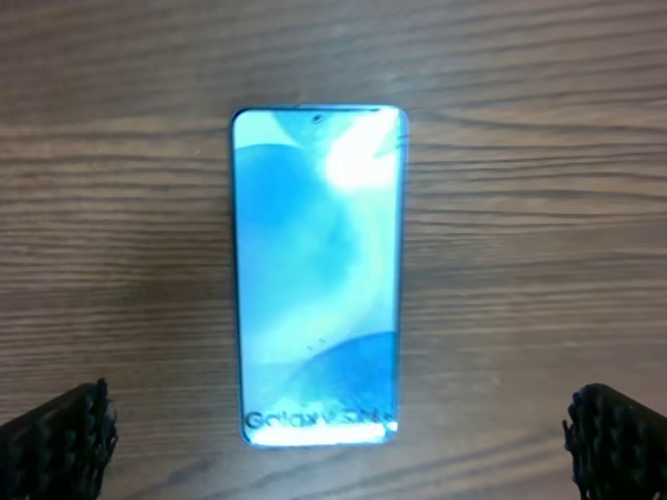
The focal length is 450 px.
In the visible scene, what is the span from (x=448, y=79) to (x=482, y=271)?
0.091m

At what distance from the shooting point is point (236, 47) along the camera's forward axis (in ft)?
0.634

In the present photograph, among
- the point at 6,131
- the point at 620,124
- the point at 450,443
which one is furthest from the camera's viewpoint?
the point at 450,443

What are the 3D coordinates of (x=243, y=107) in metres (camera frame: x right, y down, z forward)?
(-0.039, -0.062, 0.198)

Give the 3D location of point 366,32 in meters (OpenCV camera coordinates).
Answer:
(0.014, -0.095, 0.197)

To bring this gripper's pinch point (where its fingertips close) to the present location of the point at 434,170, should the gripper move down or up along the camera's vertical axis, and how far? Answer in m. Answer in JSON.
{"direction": "up", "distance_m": 0.071}

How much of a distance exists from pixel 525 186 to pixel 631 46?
3.11 inches

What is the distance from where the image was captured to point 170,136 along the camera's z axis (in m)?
0.197

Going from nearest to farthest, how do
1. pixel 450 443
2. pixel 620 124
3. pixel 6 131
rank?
pixel 6 131, pixel 620 124, pixel 450 443

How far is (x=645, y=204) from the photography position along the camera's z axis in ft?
0.728

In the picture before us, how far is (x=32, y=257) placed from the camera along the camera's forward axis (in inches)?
7.90

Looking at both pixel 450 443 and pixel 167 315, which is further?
pixel 450 443

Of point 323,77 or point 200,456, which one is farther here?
point 200,456

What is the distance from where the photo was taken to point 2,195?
195mm

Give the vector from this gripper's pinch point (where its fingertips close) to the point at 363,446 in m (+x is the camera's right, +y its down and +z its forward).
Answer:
(0.017, 0.067, 0.136)

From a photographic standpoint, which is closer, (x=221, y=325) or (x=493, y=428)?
(x=221, y=325)

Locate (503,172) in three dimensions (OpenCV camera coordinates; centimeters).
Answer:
(8.0, -3.6, 21.3)

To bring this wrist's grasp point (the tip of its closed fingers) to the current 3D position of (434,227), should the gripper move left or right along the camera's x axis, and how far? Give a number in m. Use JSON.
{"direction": "right", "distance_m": 0.050}

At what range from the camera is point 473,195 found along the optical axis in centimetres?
21.3

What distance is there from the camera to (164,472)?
224mm

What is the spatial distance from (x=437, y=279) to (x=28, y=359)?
7.76 inches

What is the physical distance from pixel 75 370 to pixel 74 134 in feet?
0.359

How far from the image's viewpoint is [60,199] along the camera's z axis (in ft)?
0.648

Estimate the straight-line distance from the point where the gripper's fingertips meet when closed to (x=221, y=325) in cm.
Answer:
12.9

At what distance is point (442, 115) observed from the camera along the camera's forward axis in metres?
0.206
